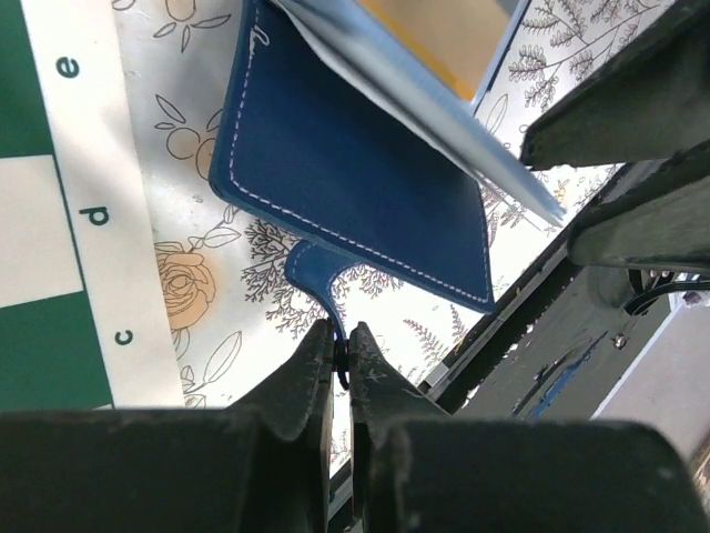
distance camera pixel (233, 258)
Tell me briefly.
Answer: Somewhere near 15.5 cm.
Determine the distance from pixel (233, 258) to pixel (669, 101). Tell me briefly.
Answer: Roughly 13.2 cm.
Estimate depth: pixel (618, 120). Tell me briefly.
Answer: Estimated at 13.0 cm.
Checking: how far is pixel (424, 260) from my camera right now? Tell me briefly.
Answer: 14.0 cm.
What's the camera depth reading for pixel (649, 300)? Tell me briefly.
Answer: Pixel (649, 300) sits about 30.9 cm away.
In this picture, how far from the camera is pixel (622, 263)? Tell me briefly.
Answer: That's 11.0 cm.
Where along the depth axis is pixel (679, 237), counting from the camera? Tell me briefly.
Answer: I'd estimate 10.4 cm.
